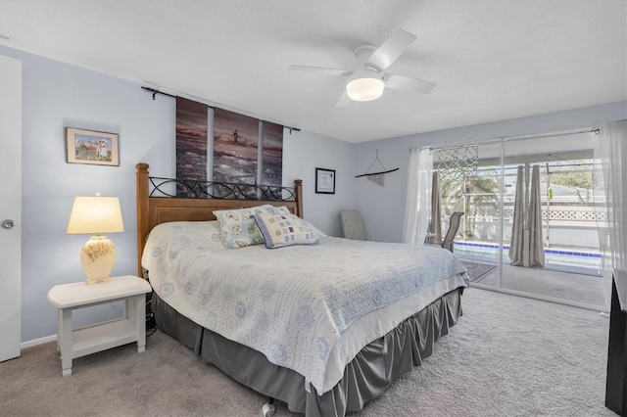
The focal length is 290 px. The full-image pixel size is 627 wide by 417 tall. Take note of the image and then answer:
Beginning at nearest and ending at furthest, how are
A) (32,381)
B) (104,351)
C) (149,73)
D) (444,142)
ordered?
(32,381) → (104,351) → (149,73) → (444,142)

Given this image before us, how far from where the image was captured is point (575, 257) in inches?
171

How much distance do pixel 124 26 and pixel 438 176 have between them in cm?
427

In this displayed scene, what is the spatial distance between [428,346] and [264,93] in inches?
112

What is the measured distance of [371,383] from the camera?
1.61 metres

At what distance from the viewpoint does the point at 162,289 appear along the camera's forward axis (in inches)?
91.4

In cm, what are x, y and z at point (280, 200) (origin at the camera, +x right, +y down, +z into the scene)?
(-47, -12, 412)

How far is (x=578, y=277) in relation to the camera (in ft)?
14.3

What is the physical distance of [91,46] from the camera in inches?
86.3

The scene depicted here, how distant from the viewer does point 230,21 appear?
6.12 feet

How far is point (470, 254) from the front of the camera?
16.3ft

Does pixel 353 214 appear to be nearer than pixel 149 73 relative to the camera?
No

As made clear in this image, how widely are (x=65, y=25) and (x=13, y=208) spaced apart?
54.5 inches

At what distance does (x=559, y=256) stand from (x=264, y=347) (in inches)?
198

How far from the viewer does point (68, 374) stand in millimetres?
1894

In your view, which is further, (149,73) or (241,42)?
(149,73)

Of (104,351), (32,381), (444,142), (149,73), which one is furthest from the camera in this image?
(444,142)

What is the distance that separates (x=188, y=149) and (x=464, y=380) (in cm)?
327

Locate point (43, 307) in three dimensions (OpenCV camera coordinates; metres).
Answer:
(-2.23, 0.82, 2.36)

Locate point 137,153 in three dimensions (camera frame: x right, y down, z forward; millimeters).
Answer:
(-1744, -549, 2832)

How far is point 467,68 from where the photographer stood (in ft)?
8.09

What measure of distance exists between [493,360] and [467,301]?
4.91 feet
